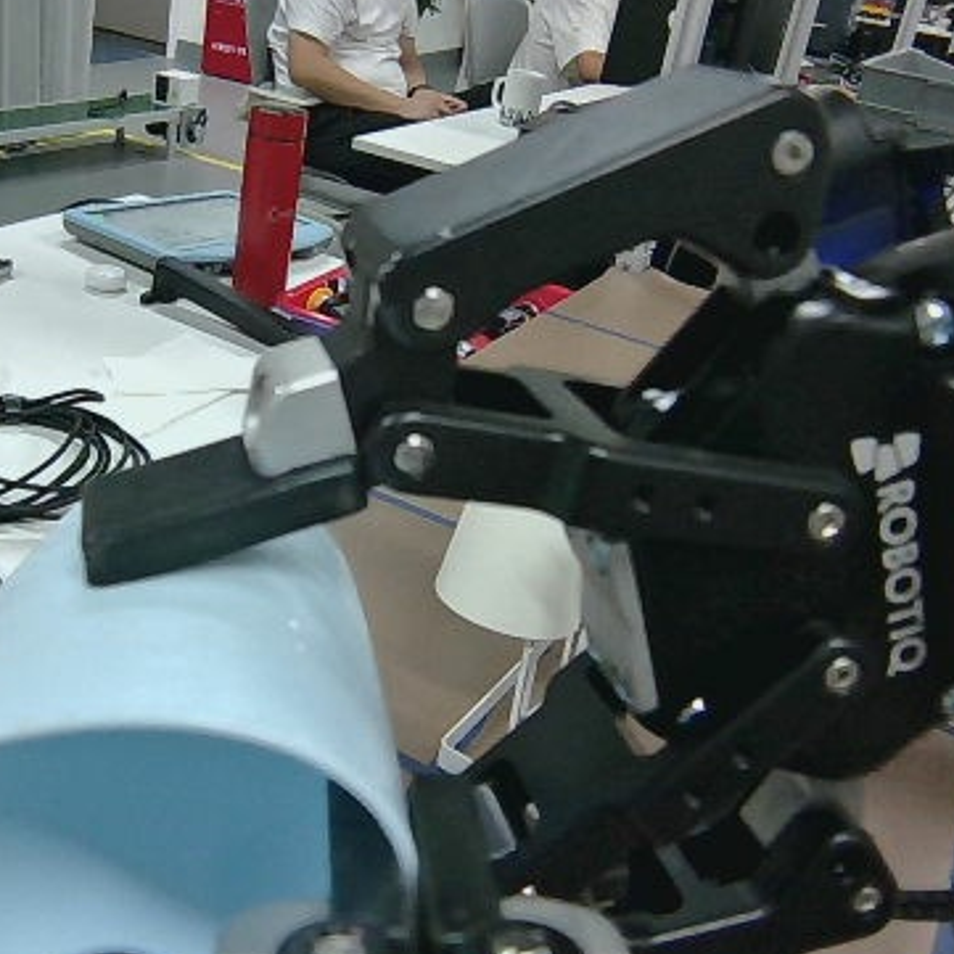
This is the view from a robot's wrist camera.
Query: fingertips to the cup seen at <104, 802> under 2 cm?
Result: no
